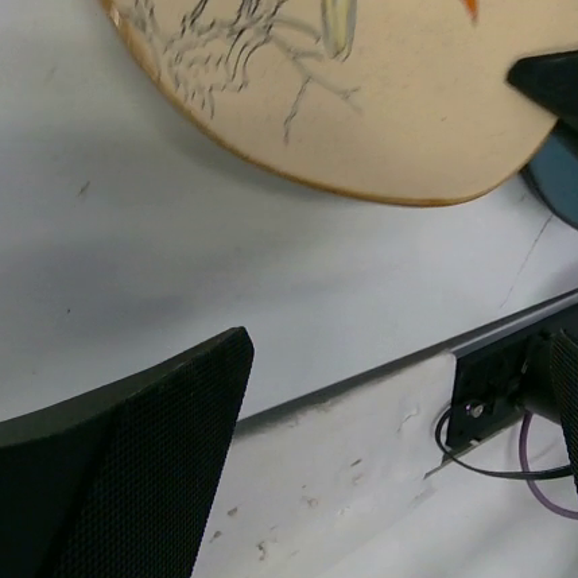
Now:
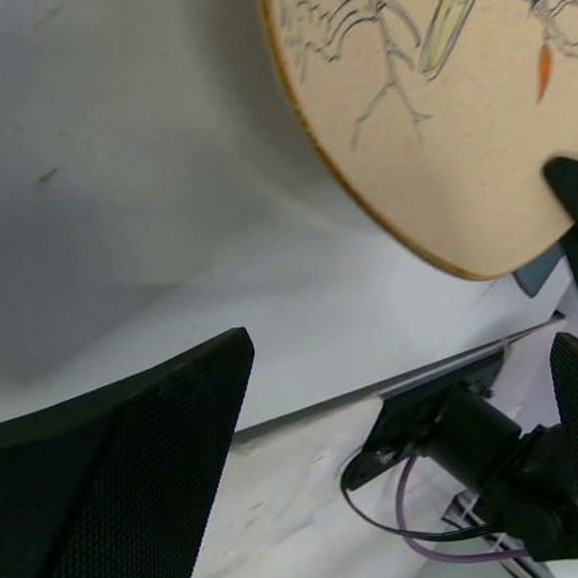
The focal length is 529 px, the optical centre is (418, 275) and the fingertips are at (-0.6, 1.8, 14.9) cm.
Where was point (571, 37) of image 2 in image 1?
out of view
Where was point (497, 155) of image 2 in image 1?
[449, 88]
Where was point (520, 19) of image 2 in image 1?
out of view
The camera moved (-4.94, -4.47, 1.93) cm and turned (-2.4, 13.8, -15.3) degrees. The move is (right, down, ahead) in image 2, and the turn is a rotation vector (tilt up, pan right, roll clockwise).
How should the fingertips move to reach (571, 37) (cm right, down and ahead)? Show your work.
Match in image 1: out of view, so can't triangulate
Estimated depth ≈ 20.9 cm
Right of the camera = (x - centre x) × depth / focal length = (571 - 418) × 20.9 / 529 = 6.0 cm
Down from the camera = (y - centre y) × depth / focal length = (37 - 275) × 20.9 / 529 = -9.4 cm
Offset = (right, down, depth) - fingertips = (6.0, -9.4, 20.9) - (-0.6, 1.8, 14.9) = (6.6, -11.2, 6.0) cm
If I closed now, would that point be between the fingertips? no
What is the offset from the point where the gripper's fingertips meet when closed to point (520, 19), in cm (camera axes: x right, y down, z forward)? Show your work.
Match in image 1: out of view, so can't triangulate
Estimated depth ≈ 18.7 cm
Right of the camera = (x - centre x) × depth / focal length = (520 - 418) × 18.7 / 529 = 3.6 cm
Down from the camera = (y - centre y) × depth / focal length = (19 - 275) × 18.7 / 529 = -9.0 cm
Offset = (right, down, depth) - fingertips = (3.6, -9.0, 18.7) - (-0.6, 1.8, 14.9) = (4.2, -10.8, 3.8) cm
If I closed now, would that point be between the fingertips? no
